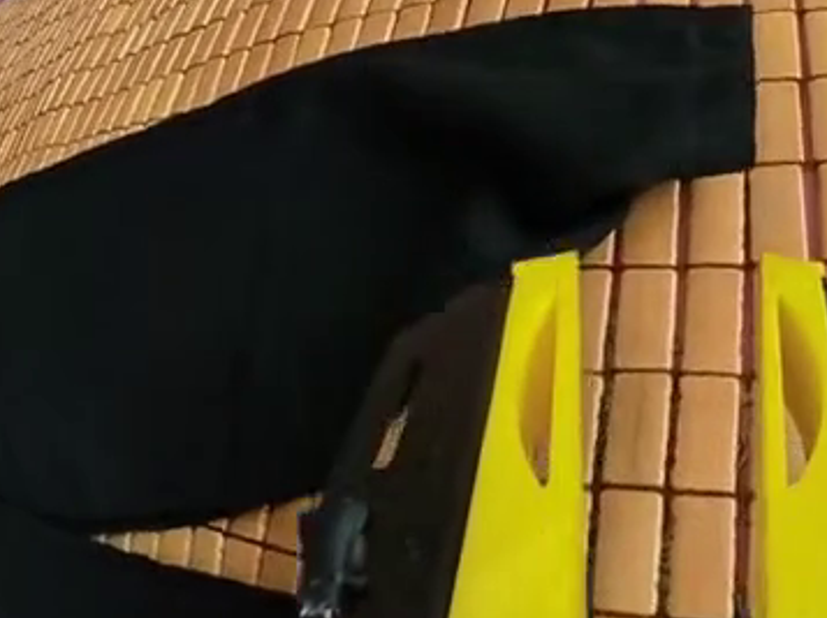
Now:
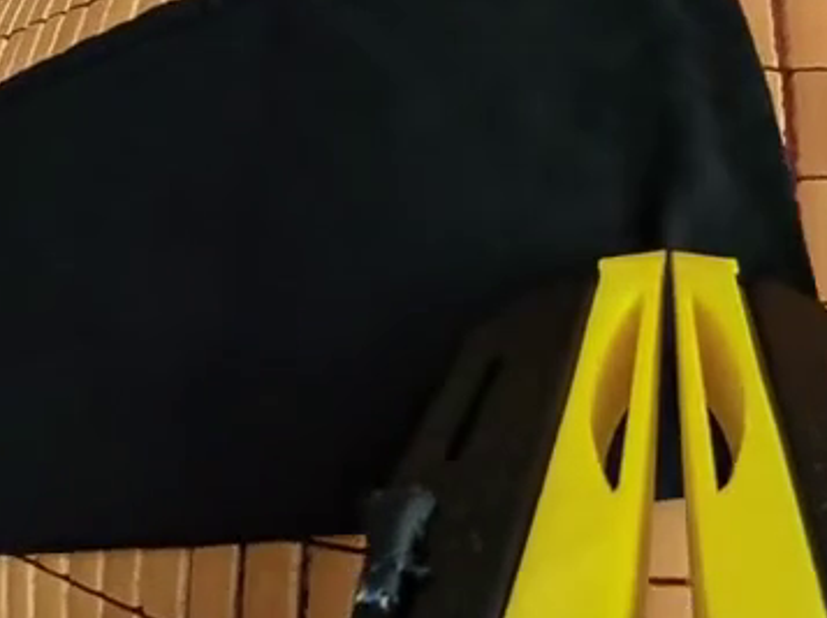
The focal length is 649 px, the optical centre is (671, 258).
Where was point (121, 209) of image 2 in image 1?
[335, 208]
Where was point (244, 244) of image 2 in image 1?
[465, 231]
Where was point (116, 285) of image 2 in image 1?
[334, 272]
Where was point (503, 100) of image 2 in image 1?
[692, 108]
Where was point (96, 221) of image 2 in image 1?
[308, 219]
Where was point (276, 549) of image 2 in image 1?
hidden
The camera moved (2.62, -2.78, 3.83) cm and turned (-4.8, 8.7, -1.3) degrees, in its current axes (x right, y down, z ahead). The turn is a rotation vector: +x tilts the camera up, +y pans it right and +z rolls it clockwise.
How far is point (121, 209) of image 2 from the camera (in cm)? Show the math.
Same point in image 1: (335, 208)
Lens distortion: too large to triangulate
Estimated depth: about 19.7 cm
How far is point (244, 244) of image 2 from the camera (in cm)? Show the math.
Same point in image 1: (465, 231)
Lens distortion: too large to triangulate
Estimated depth: about 18.8 cm
